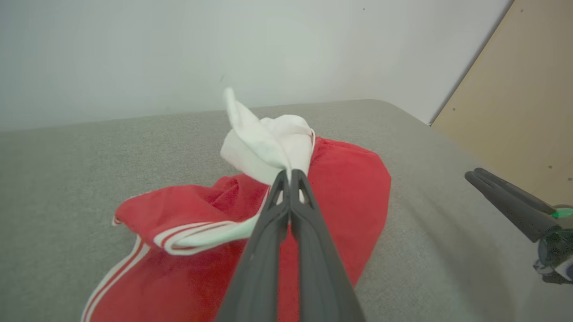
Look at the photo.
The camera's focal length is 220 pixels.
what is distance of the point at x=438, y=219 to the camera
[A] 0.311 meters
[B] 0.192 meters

A

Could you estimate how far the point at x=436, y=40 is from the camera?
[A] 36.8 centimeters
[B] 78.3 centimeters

B

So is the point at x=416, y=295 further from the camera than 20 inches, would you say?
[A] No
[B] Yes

A

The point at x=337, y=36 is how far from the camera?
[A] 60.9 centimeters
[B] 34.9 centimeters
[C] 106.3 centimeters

A

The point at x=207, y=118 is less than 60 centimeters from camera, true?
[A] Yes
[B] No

A

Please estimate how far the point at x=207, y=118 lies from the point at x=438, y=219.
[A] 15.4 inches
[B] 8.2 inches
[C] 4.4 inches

A

